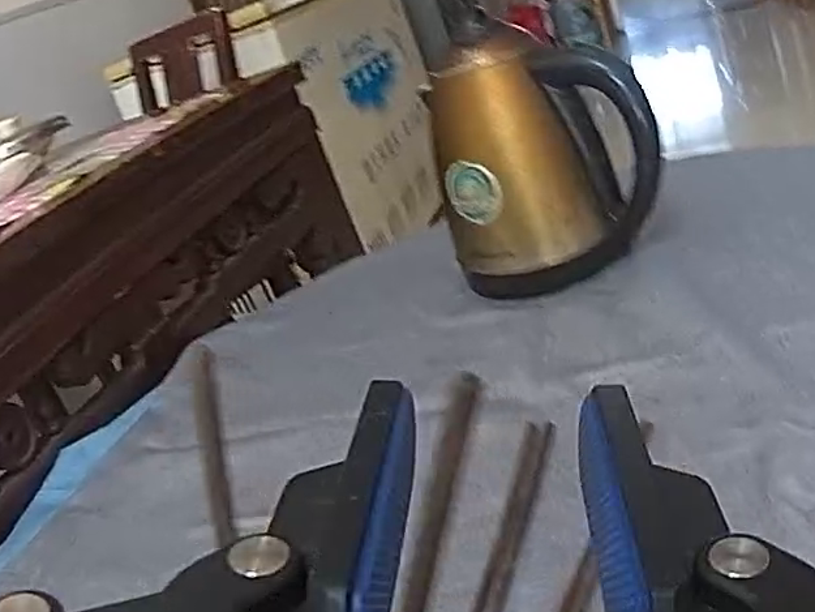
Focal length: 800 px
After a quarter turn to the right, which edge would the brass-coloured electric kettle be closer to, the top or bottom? Bottom
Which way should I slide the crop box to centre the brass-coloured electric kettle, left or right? Right
